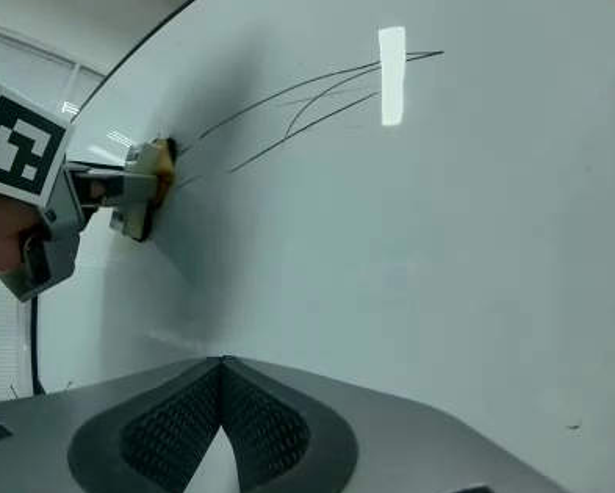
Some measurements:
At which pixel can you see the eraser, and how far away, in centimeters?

[163, 168], 21 cm

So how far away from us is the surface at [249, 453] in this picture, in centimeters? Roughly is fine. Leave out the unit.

8

